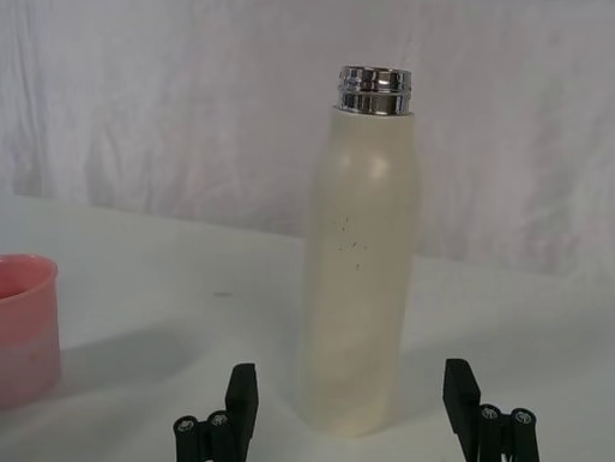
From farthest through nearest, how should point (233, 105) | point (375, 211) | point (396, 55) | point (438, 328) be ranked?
point (233, 105) → point (396, 55) → point (438, 328) → point (375, 211)

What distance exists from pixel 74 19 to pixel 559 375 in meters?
0.72

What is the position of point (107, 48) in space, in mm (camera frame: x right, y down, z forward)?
(-276, -252, 659)

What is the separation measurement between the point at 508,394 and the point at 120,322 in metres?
0.32

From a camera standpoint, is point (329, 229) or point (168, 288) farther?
point (168, 288)

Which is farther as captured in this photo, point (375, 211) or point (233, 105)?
point (233, 105)

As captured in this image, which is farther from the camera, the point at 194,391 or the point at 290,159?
the point at 290,159

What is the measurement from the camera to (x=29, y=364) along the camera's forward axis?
0.31 metres

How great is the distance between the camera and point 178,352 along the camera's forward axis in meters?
0.38

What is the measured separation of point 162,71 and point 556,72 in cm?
50.0

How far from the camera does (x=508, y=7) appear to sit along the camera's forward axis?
508 millimetres

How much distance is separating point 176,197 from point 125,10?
0.856 feet

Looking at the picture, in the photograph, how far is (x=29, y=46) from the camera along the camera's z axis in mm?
690

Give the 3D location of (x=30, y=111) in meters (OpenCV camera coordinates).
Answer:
(-0.417, -0.181, 0.727)

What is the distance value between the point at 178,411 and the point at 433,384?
0.18m

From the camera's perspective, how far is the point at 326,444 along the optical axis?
0.30 meters

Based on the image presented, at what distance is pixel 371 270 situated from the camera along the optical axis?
0.865ft

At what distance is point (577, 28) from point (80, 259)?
0.60 metres

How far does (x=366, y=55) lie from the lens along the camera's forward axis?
0.56 meters

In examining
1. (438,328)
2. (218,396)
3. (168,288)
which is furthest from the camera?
(168,288)

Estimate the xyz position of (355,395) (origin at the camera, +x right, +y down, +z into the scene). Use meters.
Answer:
(0.030, 0.102, 0.293)

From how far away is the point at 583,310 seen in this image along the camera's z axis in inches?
17.98

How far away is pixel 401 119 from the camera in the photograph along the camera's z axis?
0.24 metres
